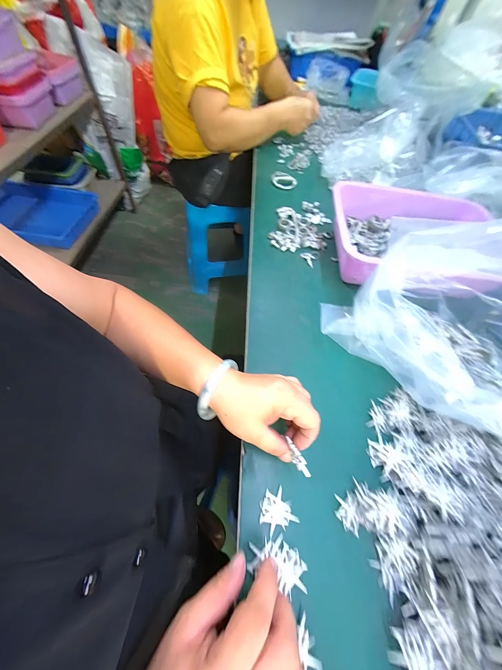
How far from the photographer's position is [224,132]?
59.7cm

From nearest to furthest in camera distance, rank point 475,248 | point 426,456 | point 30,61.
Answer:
point 426,456 < point 475,248 < point 30,61

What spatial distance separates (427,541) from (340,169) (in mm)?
671

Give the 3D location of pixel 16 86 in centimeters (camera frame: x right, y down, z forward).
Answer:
(-76.1, -80.7, 72.9)

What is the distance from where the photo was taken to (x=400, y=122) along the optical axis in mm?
521

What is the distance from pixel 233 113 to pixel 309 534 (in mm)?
846

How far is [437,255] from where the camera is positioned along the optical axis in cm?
30.9

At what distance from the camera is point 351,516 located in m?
0.234

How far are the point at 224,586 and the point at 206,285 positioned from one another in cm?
115.6

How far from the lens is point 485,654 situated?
0.155 m

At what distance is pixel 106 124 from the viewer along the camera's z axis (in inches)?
45.17

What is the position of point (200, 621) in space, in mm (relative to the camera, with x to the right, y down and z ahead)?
(-36, 204, 160)

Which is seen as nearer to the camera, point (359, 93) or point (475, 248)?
point (475, 248)

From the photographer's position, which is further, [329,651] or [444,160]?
[444,160]

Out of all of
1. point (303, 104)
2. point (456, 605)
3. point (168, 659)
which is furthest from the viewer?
point (303, 104)

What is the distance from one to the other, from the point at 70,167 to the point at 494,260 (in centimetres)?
193.4

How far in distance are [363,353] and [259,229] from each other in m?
0.316

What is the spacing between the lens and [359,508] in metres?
0.239

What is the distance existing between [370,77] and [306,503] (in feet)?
4.219

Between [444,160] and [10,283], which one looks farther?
[444,160]

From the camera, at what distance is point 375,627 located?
0.197 meters

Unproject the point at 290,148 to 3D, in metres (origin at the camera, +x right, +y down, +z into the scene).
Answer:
(0.111, -0.527, 0.635)

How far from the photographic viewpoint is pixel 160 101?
65.9cm
